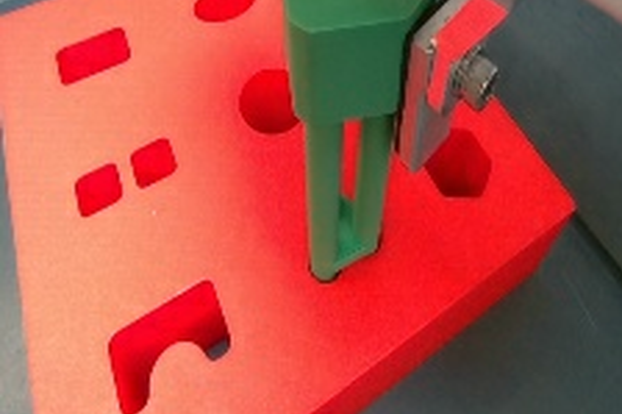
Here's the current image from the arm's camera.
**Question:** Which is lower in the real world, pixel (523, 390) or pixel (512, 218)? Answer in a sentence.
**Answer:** Pixel (523, 390) is lower.

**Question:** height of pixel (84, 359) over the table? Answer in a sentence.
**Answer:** It's 5.0 centimetres up.

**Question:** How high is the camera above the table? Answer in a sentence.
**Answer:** It's 21.7 centimetres up.

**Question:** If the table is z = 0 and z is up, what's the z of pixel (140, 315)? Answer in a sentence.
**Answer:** Its height is 5.0 centimetres.

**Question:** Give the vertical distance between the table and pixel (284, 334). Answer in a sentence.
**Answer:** Its height is 5.0 centimetres.

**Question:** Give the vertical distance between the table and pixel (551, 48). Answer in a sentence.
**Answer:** It's 3.9 centimetres up.

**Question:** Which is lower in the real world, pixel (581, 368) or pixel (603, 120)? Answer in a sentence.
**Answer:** Pixel (581, 368) is lower.

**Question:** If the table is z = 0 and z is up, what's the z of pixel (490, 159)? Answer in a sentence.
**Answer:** It's 4.9 centimetres up.

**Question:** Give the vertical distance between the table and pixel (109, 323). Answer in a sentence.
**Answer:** It's 5.0 centimetres up.

